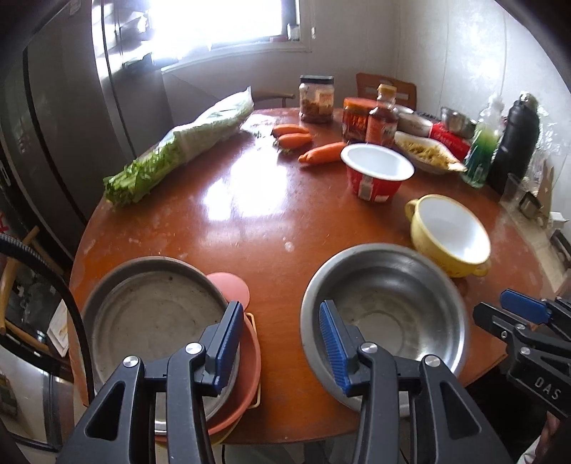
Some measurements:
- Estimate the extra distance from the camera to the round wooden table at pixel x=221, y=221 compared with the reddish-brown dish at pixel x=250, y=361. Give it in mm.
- It's 139 millimetres farther away.
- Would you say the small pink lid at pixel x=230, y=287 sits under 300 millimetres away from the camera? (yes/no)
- Yes
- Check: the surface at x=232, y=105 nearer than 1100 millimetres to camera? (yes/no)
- Yes
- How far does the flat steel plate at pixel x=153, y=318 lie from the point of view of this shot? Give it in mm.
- Around 152 millimetres.
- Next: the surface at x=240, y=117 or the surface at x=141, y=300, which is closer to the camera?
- I'd say the surface at x=141, y=300.
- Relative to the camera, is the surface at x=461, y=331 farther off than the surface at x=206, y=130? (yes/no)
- No
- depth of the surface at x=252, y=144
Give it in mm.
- 442 millimetres from the camera.
